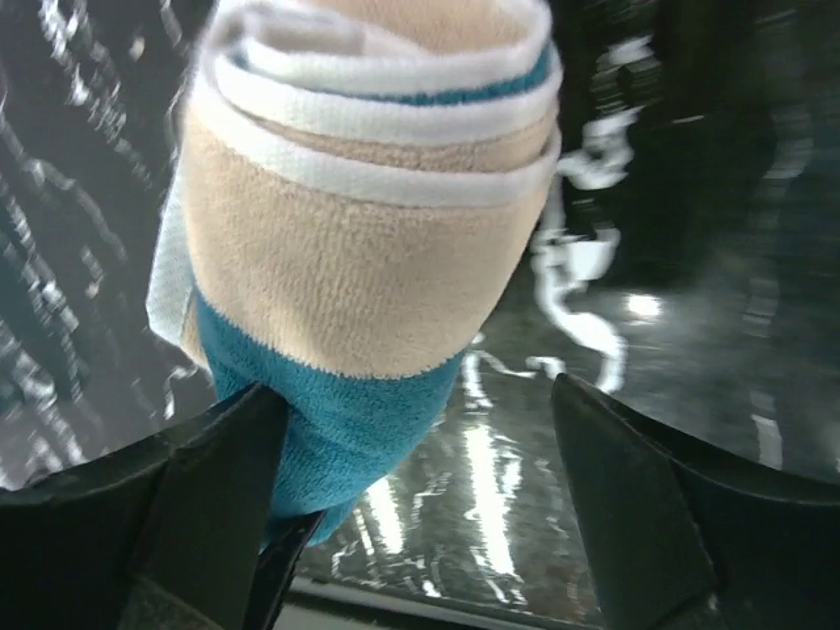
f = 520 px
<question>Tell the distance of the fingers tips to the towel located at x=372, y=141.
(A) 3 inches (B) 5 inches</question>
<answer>(A)</answer>
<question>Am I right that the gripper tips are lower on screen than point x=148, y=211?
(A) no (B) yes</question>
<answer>(B)</answer>
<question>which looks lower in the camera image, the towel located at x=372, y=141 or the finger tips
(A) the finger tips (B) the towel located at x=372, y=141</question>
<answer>(A)</answer>
